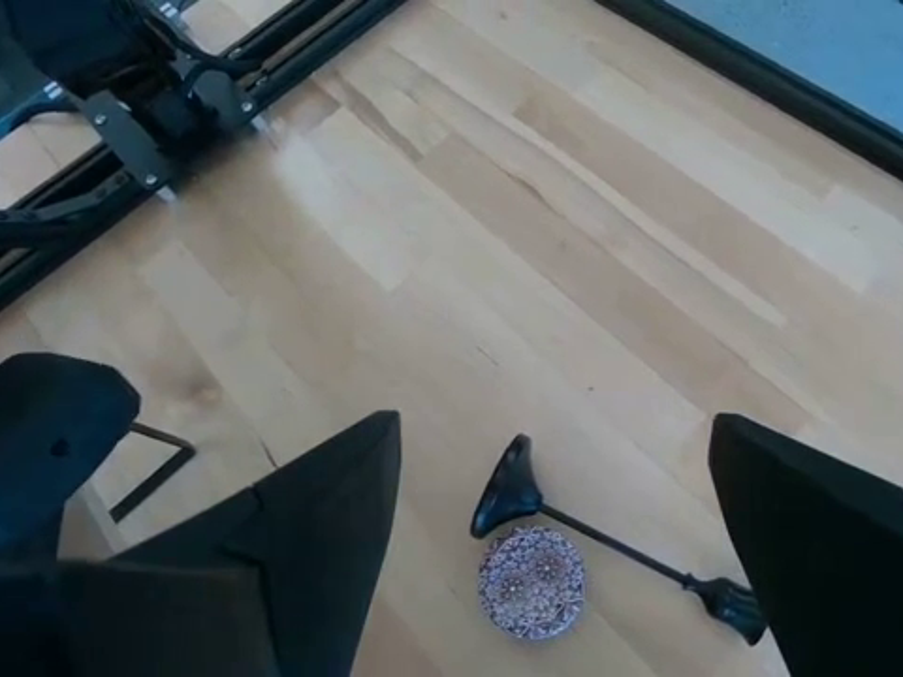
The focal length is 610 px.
[request] For alignment with the black holder near (x=506, y=493), would you move the gripper left or right?
[reply] I'm going with left.
[request] Depth of the black holder near (x=506, y=493) from the viewer? Report lengths in m.
[reply] That's 0.359 m.
[request] how far up or down should you move the gripper, in its own frame, to line up on the black holder near (x=506, y=493)? Report lengths in m.
[reply] 0.157 m down in the tool frame.
